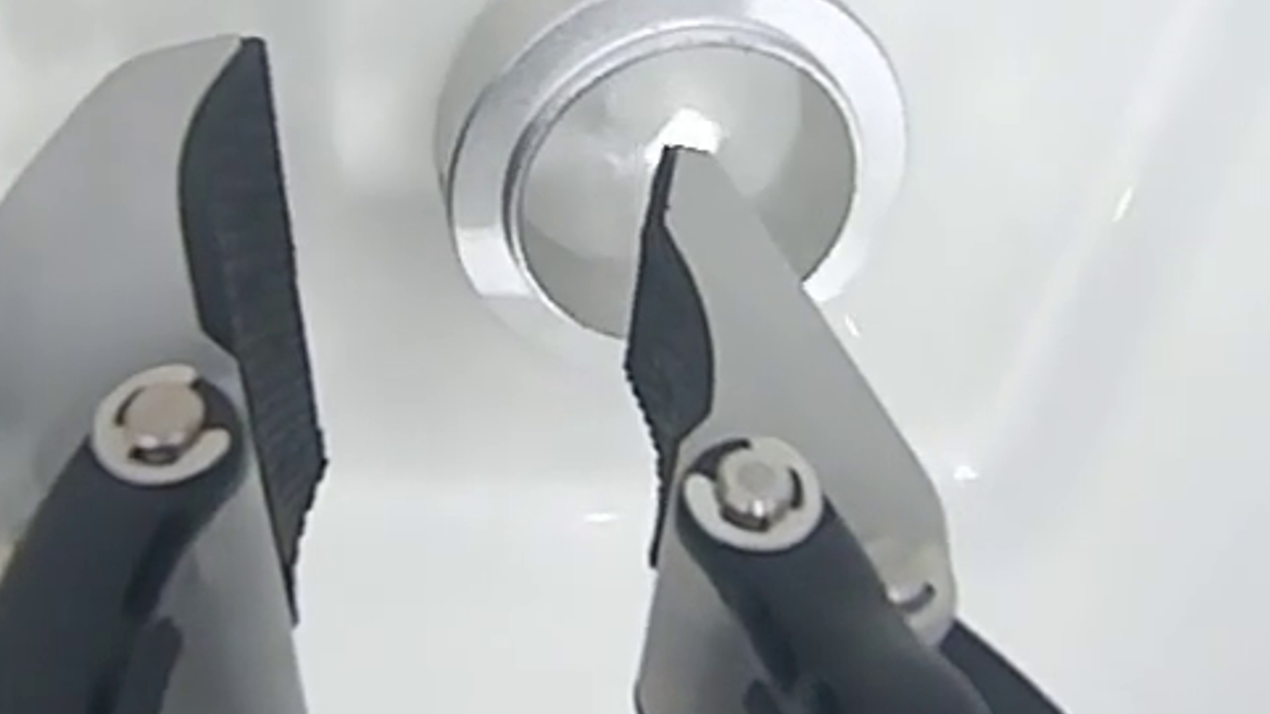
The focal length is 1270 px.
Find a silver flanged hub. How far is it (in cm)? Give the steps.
Pixel: (633, 43)
Endpoints: (441, 171), (895, 75)
Span in the image = √((895 − 441)² + (171 − 75)²) = 464 px
Physical span ≈ 4.8 cm
Depth = focal length × physical span / span in the image = 1270 × 4.8 / 464 = 13.1 cm
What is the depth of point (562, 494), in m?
0.170
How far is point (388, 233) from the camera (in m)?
0.146
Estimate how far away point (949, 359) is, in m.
0.166
